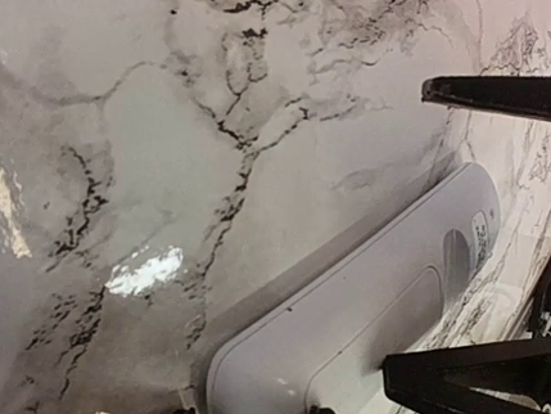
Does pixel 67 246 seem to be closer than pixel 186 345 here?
Yes

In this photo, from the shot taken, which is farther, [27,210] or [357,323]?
[357,323]

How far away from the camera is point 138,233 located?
3.15 inches

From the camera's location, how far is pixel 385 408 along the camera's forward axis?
0.558 ft

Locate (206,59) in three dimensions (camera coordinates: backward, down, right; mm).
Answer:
(-84, -30, -14)

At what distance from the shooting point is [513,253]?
0.871ft

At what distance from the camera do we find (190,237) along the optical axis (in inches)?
3.48

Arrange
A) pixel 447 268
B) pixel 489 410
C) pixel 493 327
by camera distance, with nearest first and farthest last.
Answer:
pixel 489 410 < pixel 447 268 < pixel 493 327

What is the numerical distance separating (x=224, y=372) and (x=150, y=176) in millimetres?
46

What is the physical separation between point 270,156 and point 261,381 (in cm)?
5.1

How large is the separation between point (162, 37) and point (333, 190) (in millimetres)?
62

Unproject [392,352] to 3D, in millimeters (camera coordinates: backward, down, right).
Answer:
(-113, 40, 33)

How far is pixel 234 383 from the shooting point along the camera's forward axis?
0.090m

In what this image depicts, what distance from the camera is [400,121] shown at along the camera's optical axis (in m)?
0.136

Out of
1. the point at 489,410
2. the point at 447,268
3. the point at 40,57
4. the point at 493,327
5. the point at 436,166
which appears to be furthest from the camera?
the point at 493,327

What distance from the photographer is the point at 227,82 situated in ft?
0.290

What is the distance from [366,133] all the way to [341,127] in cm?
1.2

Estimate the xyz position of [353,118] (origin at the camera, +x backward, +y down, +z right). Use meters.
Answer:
(-0.119, -0.025, 0.022)

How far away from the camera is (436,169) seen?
15.9 centimetres

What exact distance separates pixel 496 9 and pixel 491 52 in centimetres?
2.7

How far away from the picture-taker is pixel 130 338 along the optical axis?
0.082 m

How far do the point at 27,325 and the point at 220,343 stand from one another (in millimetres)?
46

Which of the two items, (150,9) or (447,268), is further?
(447,268)
